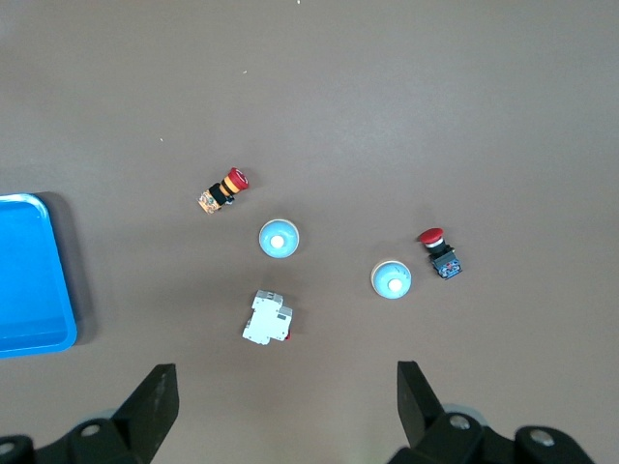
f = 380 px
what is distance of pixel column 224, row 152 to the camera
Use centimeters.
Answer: The distance between the lens and pixel column 224, row 152 is 58.7 cm.
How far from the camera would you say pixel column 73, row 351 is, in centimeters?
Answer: Looking through the camera, pixel column 73, row 351 is about 64.8 cm away.
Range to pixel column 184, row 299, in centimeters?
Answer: Relative to the camera, pixel column 184, row 299 sits at a depth of 63.0 cm.
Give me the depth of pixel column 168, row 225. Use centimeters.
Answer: Pixel column 168, row 225 has a depth from the camera of 60.8 cm.
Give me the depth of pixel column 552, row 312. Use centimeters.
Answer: Pixel column 552, row 312 lies at roughly 63.0 cm from the camera.
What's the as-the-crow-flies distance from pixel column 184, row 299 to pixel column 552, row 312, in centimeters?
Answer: Measured point to point, pixel column 184, row 299 and pixel column 552, row 312 are 62.5 cm apart.
